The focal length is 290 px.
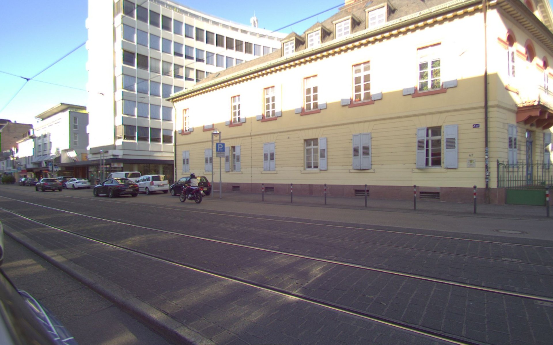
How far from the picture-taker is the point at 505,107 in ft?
43.2

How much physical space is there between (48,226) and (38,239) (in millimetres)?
2473

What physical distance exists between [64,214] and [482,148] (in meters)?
18.0

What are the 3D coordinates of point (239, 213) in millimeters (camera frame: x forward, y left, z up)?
(11627, 1342, -1641)

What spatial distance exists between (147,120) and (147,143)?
313 centimetres

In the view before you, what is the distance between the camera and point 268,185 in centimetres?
2096

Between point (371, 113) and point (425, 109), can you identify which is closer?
point (425, 109)

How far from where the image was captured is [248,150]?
2232 centimetres

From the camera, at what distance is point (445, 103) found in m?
13.9

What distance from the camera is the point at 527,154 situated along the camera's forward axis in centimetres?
1465

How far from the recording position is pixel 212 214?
10866 mm

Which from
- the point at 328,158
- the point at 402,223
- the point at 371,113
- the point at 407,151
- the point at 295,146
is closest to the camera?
the point at 402,223

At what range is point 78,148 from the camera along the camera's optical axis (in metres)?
50.9

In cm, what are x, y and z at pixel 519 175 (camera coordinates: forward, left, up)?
(1225, -1056, -16)

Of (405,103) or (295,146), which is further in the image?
(295,146)

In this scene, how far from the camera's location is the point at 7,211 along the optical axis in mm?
12262

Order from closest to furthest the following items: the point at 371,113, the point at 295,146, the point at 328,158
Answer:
the point at 371,113, the point at 328,158, the point at 295,146

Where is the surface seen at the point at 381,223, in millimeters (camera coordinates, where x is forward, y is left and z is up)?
(8613, -3274, -1513)

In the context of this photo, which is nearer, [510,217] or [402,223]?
[402,223]

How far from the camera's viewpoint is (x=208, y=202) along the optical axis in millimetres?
15383

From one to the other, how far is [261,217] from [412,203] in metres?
7.94

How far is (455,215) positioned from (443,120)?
5.70 meters

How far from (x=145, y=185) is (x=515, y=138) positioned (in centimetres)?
2484
